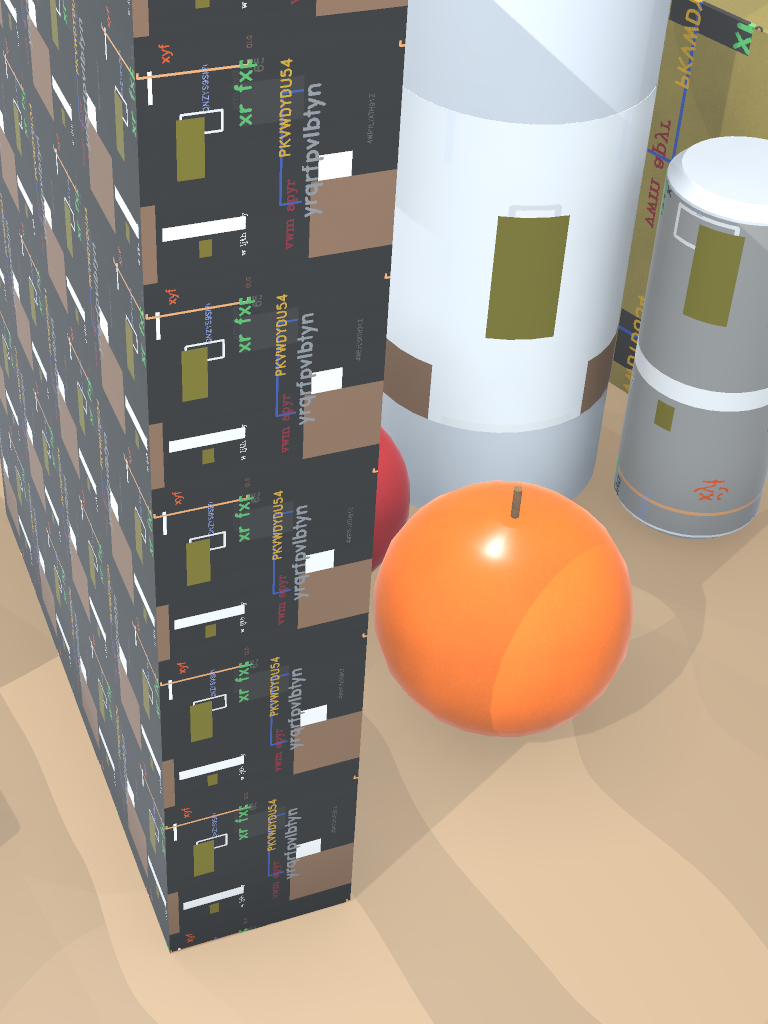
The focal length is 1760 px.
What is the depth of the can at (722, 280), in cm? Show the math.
Real span ≈ 13.9 cm
Endpoints: (680, 537), (747, 137)
Span in the image = √((747 − 680)² + (537 − 137)²) = 406 px
Distance = focal length × real span / span in the image = 1760 × 13.9 / 406 = 60.3 cm
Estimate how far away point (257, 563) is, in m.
0.397
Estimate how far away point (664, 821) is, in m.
0.520
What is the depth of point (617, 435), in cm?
66.8
